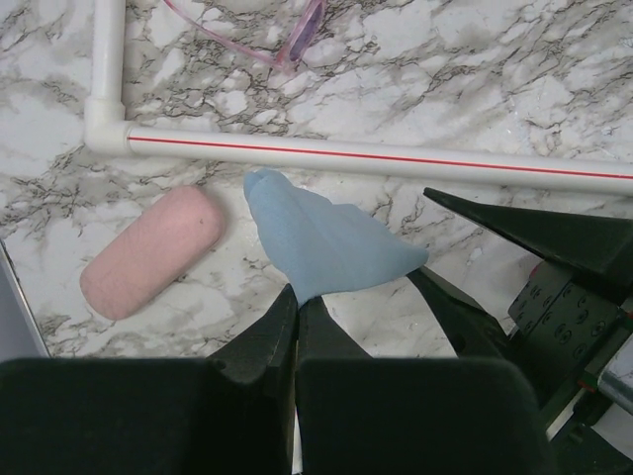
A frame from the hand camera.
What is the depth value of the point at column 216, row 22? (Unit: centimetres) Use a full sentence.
The camera sees the point at column 216, row 22 at a depth of 35.0 centimetres.
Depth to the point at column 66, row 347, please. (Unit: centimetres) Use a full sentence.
Along the camera's viewing axis, the point at column 66, row 347 is 41.1 centimetres out.
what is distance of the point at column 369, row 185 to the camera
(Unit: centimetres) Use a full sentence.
The distance between the lens and the point at column 369, row 185 is 34.5 centimetres.
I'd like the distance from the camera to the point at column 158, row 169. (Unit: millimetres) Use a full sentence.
The point at column 158, row 169 has a depth from the camera of 373 millimetres.
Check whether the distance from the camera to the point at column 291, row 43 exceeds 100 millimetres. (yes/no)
yes
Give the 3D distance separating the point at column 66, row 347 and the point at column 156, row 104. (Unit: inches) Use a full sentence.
A straight line from the point at column 66, row 347 to the point at column 156, row 104 would be 10.8 inches long.
